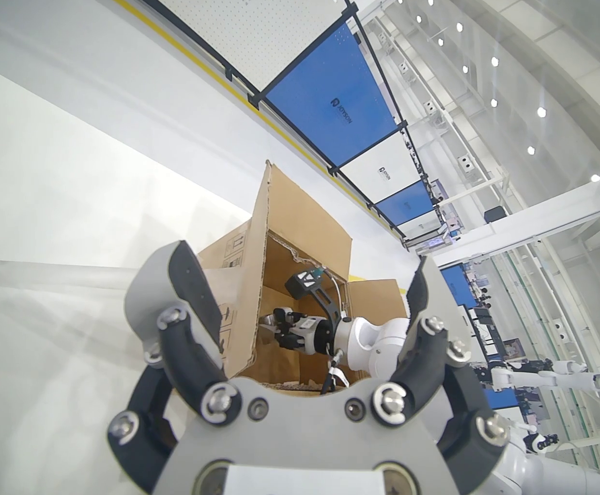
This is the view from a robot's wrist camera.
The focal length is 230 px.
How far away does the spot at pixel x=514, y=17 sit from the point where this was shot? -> 502.1 cm.
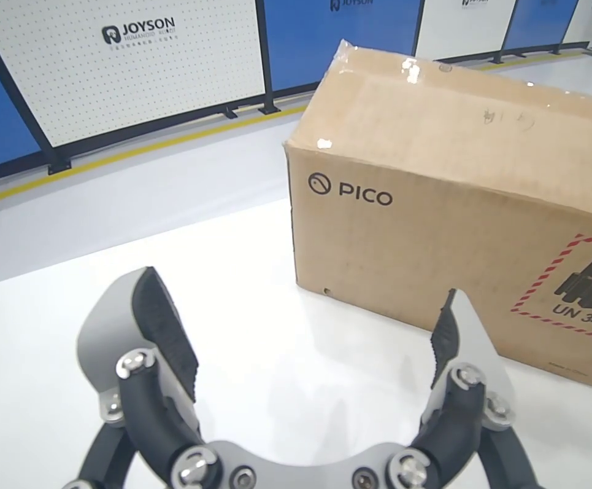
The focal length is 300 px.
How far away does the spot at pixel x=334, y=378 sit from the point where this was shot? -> 25.0 cm.
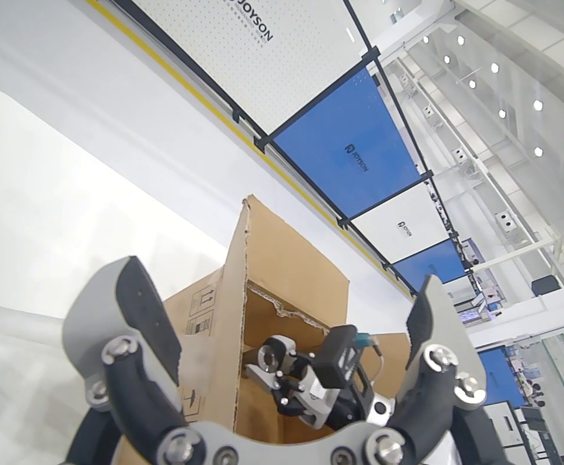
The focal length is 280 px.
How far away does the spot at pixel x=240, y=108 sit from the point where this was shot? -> 230.9 cm.
